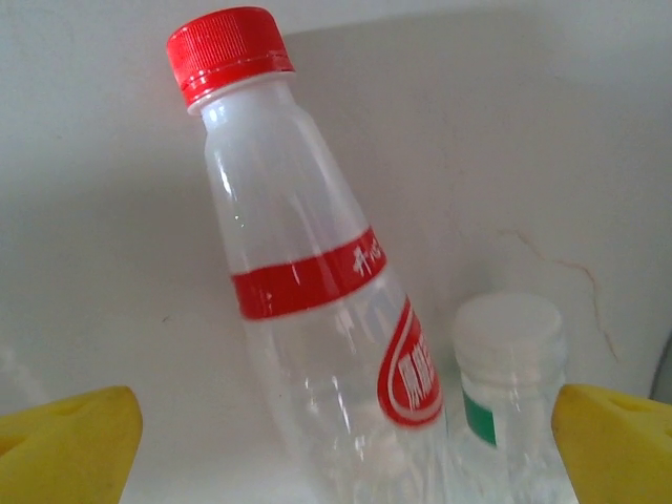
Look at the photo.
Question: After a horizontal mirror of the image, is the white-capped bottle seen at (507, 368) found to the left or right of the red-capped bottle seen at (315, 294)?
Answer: left

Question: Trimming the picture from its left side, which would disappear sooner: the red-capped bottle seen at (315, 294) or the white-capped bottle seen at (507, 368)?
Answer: the red-capped bottle

